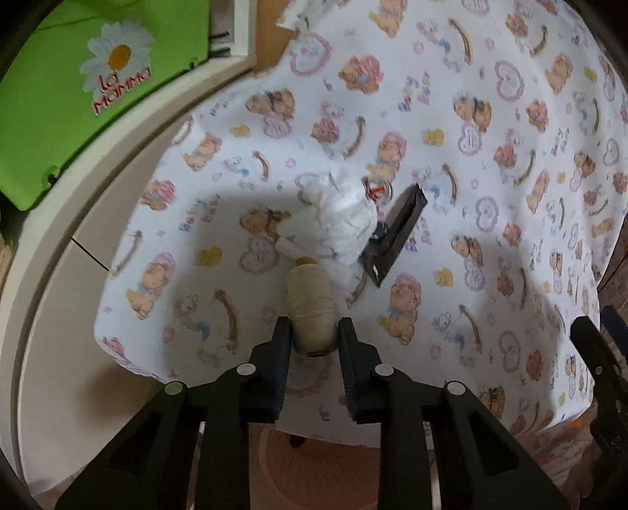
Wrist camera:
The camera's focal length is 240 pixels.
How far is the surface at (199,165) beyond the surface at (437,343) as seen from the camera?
47 mm

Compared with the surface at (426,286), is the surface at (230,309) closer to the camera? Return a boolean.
True

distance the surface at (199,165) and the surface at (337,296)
161 mm

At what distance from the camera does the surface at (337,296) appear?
146 mm

